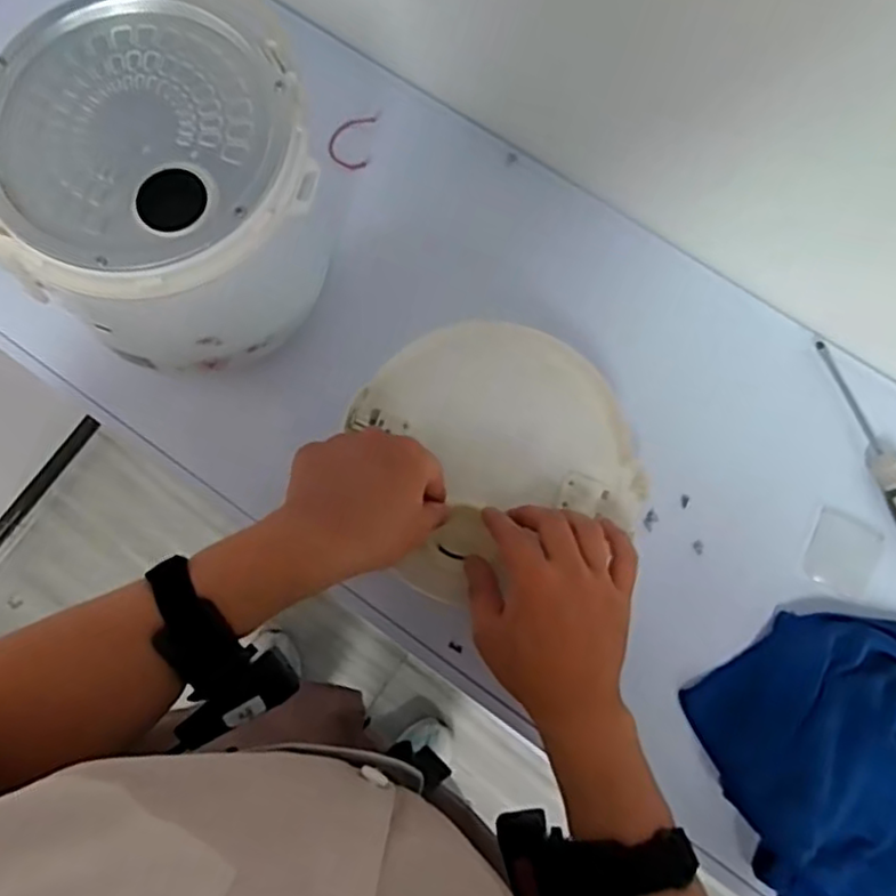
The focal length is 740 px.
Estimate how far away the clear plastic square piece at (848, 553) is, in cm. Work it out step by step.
Endpoints: (856, 517), (827, 593)
True span: about 6.3 cm
Span in the image = sqrt((856 - 827)^2 + (593 - 517)^2) = 81 px
Depth = focal length * true span / span in the image = 740 * 6.3 / 81 = 57.6 cm
